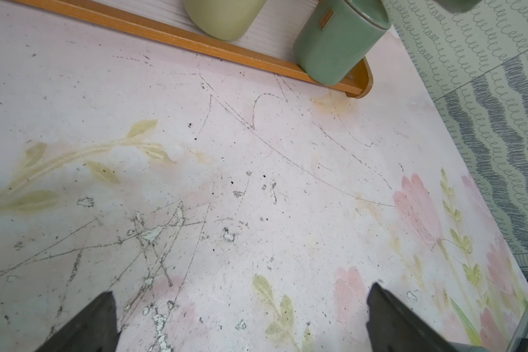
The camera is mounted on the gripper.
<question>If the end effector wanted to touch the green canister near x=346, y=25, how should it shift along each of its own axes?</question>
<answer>right: 0.107 m, then up: 0.081 m, then forward: 0.240 m</answer>
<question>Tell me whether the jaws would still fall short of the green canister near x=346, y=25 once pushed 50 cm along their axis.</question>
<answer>nope</answer>
